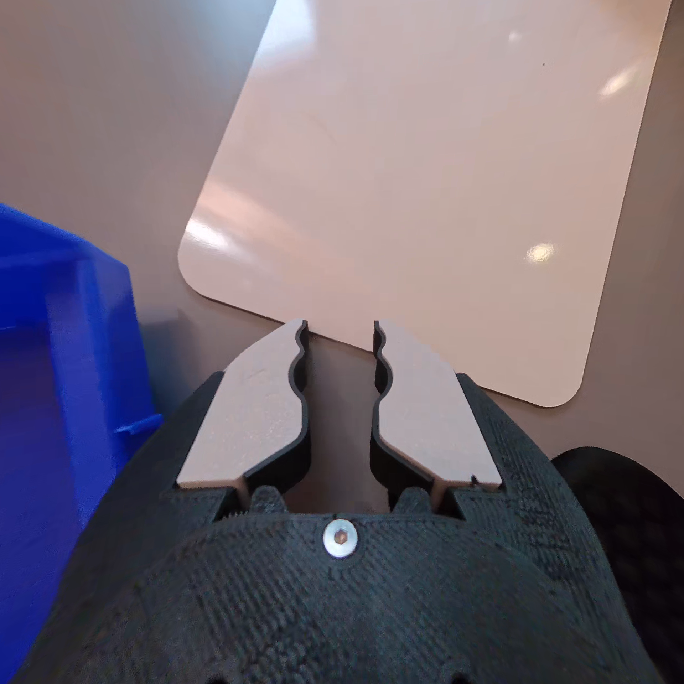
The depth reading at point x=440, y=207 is 16 centimetres.
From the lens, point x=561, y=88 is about 18 centimetres away.
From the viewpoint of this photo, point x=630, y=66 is 18 centimetres away.
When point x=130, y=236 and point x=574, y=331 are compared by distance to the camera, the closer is point x=130, y=236.
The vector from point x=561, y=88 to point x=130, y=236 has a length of 26 centimetres.
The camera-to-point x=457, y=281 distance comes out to 16 centimetres.
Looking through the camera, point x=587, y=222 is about 17 centimetres away.
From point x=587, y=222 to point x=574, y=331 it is 7 centimetres.
